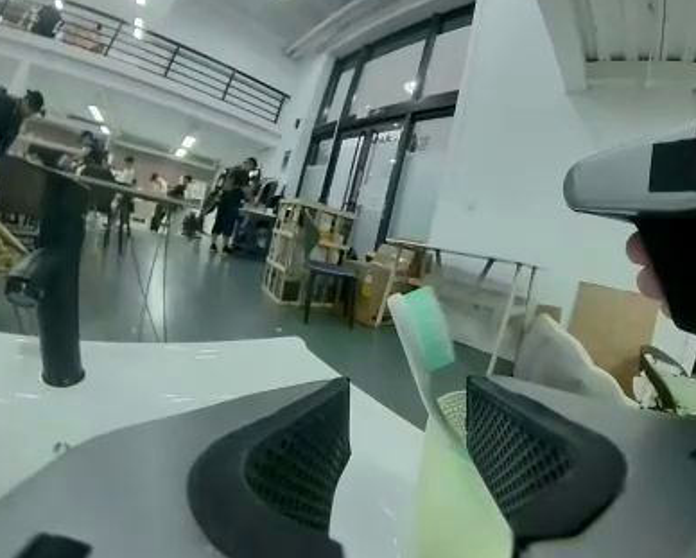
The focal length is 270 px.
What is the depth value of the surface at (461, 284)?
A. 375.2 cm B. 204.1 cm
B.
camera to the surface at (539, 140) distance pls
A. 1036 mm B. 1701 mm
B.
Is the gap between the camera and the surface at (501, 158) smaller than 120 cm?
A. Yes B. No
B.
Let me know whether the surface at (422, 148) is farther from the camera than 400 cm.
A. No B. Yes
A.
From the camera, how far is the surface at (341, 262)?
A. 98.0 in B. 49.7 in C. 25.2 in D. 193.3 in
A.
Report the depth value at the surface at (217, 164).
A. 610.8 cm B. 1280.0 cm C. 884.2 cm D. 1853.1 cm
A.
